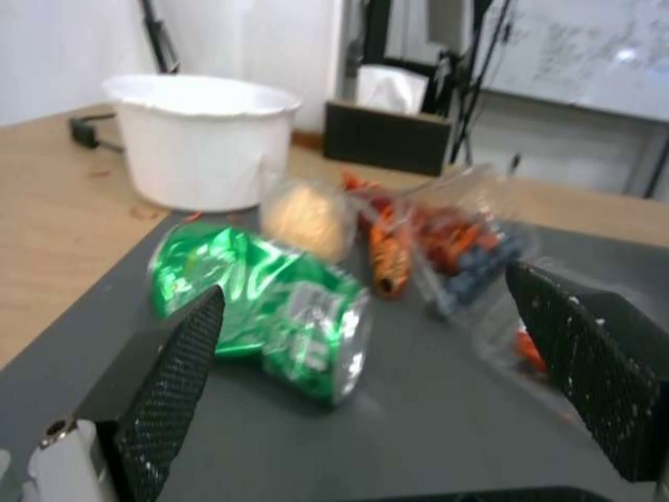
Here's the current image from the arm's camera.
From the camera's point of view, is the spot at [611, 175] or the spot at [217, 482] farther away?
=> spot at [611, 175]
The spot at [158, 436] and the spot at [198, 241]: how much farther off is the second one in m? Digits only.
=> 0.15
What's the depth of the spot at [385, 201] in this frame in m? Digits only.
=> 0.39
How far is the spot at [198, 241] from the spot at [611, 175] in m? Digits only.
=> 3.37
How far into the scene is the spot at [611, 107], counting from the camera in m? Digits only.
=> 2.29
Where along the depth axis is the spot at [232, 349], counting from the camera in m? Digits only.
=> 0.21
